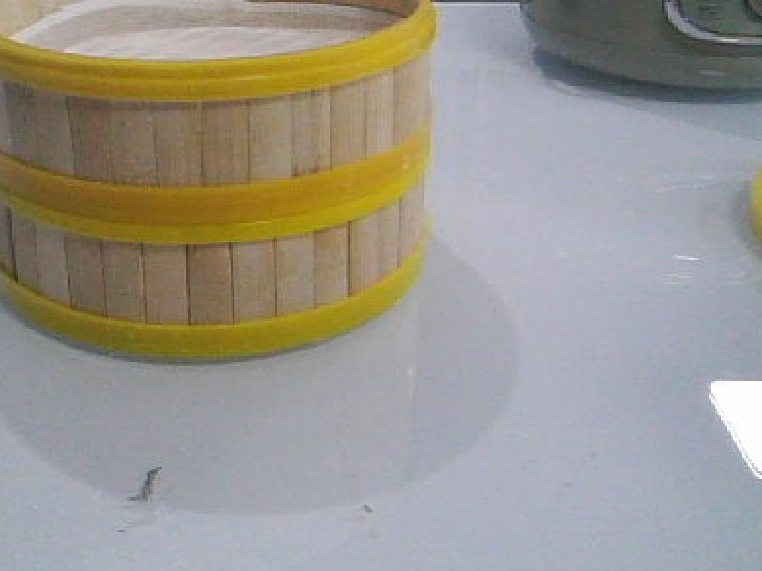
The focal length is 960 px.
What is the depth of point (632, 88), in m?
0.701
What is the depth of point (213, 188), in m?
0.375
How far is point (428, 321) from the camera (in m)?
0.433
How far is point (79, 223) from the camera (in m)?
0.388
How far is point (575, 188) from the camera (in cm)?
56.2
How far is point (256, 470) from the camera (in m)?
0.346
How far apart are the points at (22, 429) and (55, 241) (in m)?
0.077
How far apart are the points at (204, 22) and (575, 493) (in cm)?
33.1
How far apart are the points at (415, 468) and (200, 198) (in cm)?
12.9
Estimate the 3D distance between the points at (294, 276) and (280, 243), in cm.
1.7
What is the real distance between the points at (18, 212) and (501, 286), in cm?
22.7
